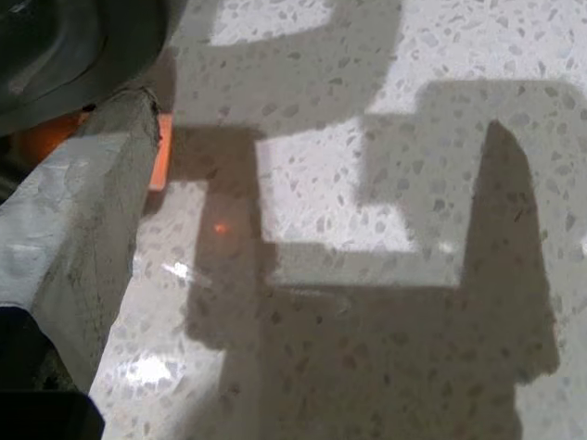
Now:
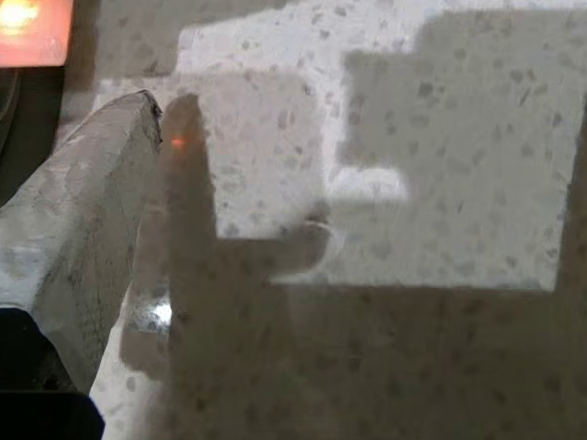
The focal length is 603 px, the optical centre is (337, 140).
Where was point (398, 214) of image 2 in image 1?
[414, 308]
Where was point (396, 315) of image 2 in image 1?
[410, 393]
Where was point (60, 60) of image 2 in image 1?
[159, 182]
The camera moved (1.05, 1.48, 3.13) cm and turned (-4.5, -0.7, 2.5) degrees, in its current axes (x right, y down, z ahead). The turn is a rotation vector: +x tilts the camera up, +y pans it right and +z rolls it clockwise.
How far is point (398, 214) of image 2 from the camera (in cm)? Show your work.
In image 1: (414, 308)
Lens distortion: small
With the camera's turn undone = (414, 308) rotated by (4.5, 0.7, -2.5) degrees = (426, 255)
Parallax in y = 255 - 214 = 41 px
Pixels from centre = 255 - 140 = 115 px
Depth = (focal length × move down - pixels from centre × move ahead) / parallax = (603 × 1.48 - 115 × 3.13) / 41 = (892.44 - 359.95) / 41 = 532.49 / 41 = 13.0 cm
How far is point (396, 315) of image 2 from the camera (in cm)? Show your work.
In image 1: (410, 393)
Lens distortion: small
With the camera's turn undone = (410, 393) rotated by (4.5, 0.7, -2.5) degrees = (425, 336)
Parallax in x = 425 - 396 = 29 px
Pixels from centre = 425 - 337 = 88 px
Depth = (focal length × move right - pixels from centre × move ahead) / parallax = (603 × 1.05 - 88 × 3.13) / 29 = (633.15 - 275.44) / 29 = 357.71 / 29 = 12.3 cm
